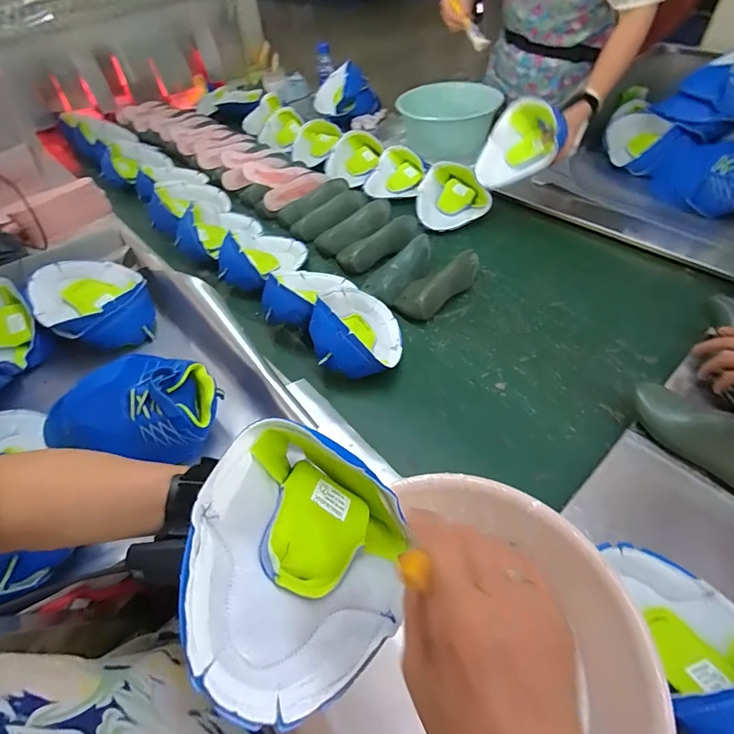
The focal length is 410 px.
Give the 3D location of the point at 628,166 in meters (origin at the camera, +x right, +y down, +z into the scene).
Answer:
(0.702, -0.539, 1.113)

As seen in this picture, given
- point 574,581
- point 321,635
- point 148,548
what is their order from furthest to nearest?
point 574,581 → point 148,548 → point 321,635

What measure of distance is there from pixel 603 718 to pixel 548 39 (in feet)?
4.736

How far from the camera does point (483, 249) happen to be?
98.4 centimetres

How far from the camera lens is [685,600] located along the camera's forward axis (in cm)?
45.7

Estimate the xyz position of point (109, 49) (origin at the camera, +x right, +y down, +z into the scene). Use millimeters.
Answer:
(-1025, -1265, 1653)

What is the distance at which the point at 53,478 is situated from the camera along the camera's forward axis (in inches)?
13.27

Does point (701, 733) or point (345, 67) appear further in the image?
point (345, 67)

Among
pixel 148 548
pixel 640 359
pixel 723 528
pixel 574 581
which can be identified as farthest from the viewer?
pixel 640 359

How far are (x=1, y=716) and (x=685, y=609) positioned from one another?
0.588 m

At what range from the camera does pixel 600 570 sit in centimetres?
38.3

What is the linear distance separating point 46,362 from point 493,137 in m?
1.057

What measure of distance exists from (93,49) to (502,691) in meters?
2.231

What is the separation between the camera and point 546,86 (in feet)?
3.974

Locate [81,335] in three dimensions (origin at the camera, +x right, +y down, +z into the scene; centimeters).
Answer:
(-50.1, -5.5, 72.7)

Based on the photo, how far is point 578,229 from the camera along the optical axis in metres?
1.036

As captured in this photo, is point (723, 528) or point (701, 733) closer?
point (701, 733)

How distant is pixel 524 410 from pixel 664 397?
19.7 centimetres

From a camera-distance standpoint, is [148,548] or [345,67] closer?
[148,548]

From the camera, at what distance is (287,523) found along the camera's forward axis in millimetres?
313

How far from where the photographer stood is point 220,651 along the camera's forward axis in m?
0.253

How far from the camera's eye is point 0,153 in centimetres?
151.1

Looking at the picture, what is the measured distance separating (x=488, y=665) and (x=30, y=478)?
35.5cm
